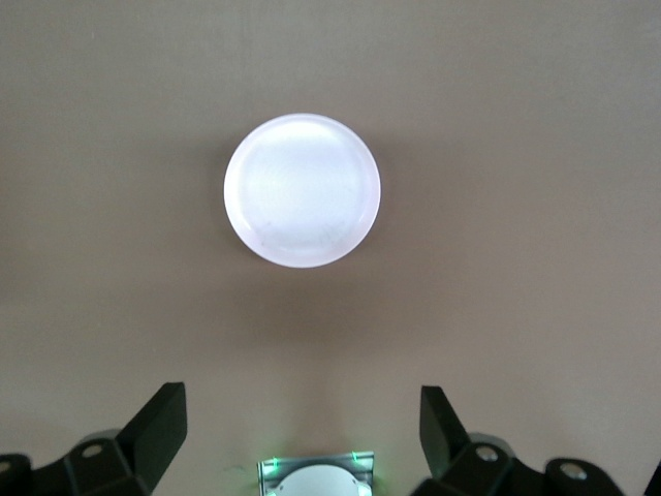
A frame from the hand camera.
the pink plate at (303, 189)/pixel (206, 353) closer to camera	The pink plate at (303, 189).
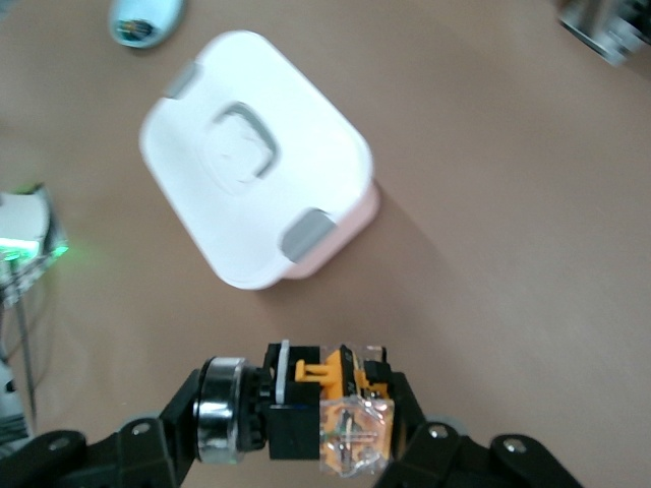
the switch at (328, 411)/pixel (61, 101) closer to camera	The switch at (328, 411).
